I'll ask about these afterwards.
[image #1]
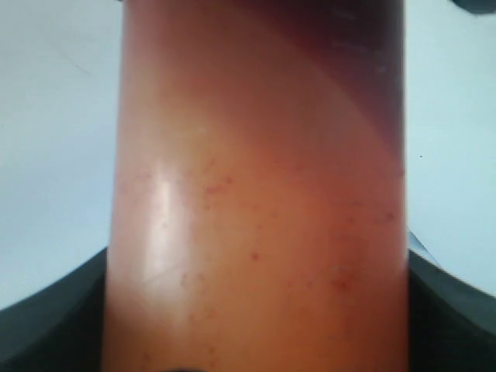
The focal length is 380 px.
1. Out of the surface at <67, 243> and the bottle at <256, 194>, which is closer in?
bottle at <256, 194>
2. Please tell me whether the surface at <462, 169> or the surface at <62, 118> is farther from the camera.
surface at <462, 169>
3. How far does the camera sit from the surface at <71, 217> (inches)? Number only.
12.7
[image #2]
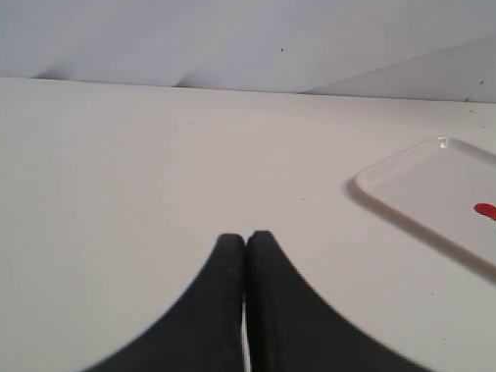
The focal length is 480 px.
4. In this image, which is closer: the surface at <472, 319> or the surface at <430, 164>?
surface at <472, 319>
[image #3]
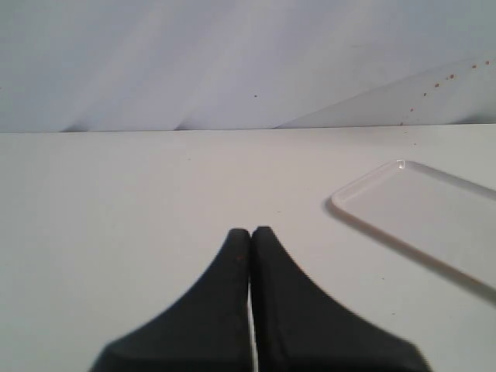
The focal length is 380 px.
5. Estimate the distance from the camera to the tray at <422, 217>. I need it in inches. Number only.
18.2
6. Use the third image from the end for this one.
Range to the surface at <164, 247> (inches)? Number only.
2.8
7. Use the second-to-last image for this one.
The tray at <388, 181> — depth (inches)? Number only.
20.1
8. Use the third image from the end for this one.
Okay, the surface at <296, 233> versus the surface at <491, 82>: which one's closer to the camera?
surface at <296, 233>
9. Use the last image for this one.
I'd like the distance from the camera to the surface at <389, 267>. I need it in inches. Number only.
15.3
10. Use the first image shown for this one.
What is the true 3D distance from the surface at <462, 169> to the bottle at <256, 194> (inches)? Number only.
14.7
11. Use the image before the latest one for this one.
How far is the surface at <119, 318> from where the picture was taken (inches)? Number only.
13.4
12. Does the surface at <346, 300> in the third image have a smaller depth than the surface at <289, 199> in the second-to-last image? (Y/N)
Y.
